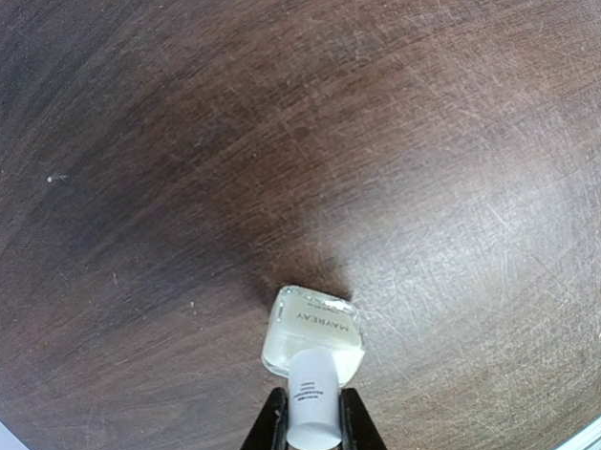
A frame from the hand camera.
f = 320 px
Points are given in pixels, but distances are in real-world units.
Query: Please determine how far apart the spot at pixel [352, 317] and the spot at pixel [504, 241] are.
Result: About 8.0 centimetres, straight-line.
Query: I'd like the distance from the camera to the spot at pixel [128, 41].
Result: About 10.2 centimetres.
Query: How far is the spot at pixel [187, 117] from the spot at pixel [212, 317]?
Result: That's roughly 8.6 centimetres.
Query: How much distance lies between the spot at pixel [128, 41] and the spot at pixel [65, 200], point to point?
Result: 7.4 centimetres or so.
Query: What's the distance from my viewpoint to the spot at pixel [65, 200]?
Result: Estimated at 12.0 centimetres.
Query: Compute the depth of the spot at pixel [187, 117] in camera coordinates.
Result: Somewhere near 11.2 centimetres.
